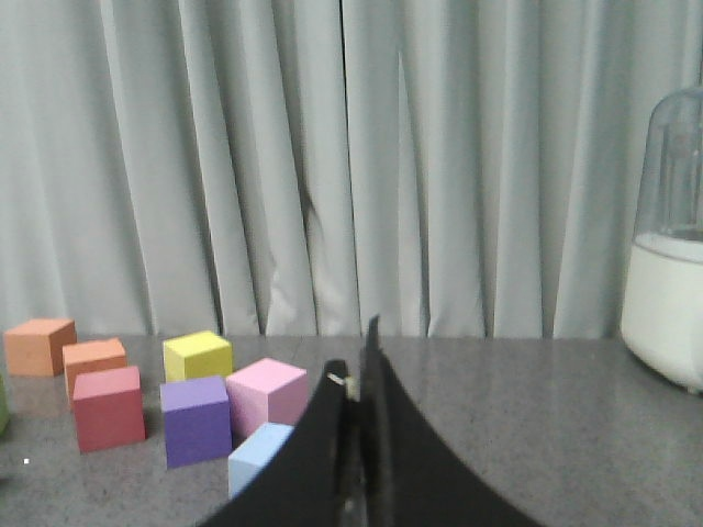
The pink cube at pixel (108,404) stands 6 cm high.
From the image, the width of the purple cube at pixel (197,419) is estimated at 6 cm.
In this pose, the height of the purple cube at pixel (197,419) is 6 cm.
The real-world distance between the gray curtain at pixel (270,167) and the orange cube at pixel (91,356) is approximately 34 cm.
